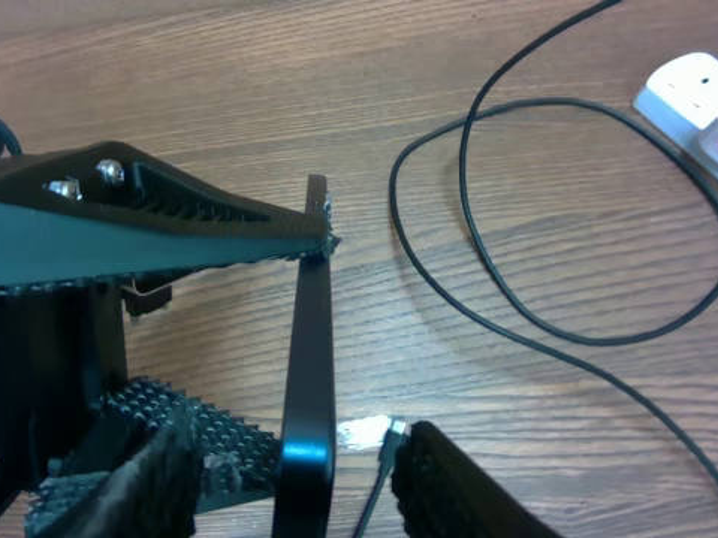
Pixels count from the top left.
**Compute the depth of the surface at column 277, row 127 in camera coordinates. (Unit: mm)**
Approximately 400 millimetres

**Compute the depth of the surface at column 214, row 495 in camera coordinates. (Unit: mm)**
Approximately 124 millimetres

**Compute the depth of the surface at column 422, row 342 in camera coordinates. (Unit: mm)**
Approximately 336 millimetres

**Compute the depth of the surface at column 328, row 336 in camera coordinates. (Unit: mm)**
Approximately 99 millimetres

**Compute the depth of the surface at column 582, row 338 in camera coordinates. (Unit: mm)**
Approximately 337 millimetres

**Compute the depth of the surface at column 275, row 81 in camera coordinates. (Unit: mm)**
Approximately 418 millimetres

